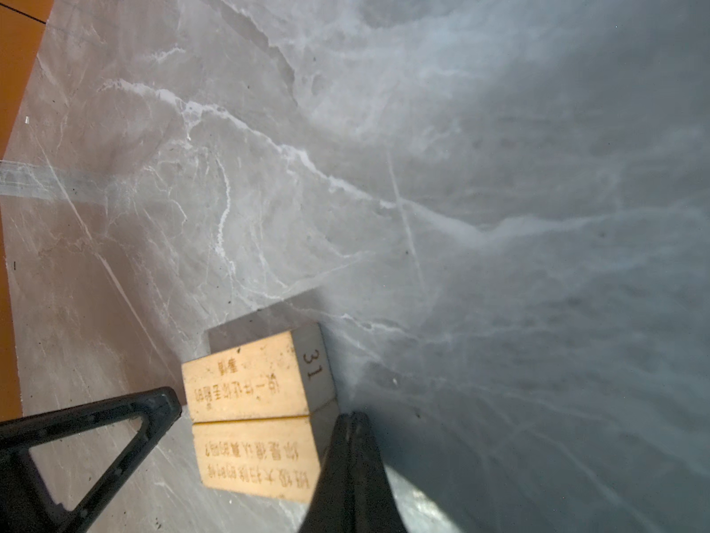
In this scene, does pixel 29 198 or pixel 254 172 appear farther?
pixel 29 198

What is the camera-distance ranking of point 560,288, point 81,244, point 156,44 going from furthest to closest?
point 81,244, point 156,44, point 560,288

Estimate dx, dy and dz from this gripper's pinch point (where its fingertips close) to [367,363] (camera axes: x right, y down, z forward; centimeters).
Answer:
(0.6, -1.9, 0.1)

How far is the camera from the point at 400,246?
8.8 centimetres

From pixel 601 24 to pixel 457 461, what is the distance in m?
0.101

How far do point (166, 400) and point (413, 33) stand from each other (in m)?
0.180

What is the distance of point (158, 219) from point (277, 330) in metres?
0.108

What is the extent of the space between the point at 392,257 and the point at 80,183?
289 millimetres

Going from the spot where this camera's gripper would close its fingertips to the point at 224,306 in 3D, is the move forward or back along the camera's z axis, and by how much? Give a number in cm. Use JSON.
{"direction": "forward", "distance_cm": 4.3}

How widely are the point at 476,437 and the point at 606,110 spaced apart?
0.250 feet

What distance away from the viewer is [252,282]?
0.415 feet

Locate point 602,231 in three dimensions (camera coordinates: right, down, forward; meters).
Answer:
(0.051, -0.007, 0.062)

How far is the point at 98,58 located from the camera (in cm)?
21.0

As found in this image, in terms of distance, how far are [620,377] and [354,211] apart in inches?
2.93

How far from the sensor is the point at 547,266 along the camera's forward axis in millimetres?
68

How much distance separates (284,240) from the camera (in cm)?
11.4

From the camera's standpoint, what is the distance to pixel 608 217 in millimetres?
62

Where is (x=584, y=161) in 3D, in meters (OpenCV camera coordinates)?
(0.049, -0.021, 0.063)

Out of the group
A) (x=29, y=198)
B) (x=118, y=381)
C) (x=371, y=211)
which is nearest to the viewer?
(x=371, y=211)

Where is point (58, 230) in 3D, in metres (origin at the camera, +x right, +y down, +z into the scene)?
(-0.289, -0.033, 0.288)

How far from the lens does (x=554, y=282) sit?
0.221 feet

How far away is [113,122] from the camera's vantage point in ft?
0.657

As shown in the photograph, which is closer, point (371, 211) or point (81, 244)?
point (371, 211)

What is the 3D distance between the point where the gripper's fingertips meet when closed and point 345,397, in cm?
0.9

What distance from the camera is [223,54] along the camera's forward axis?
0.423ft

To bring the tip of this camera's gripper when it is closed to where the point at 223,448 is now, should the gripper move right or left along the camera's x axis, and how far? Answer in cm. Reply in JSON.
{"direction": "left", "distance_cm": 5.0}
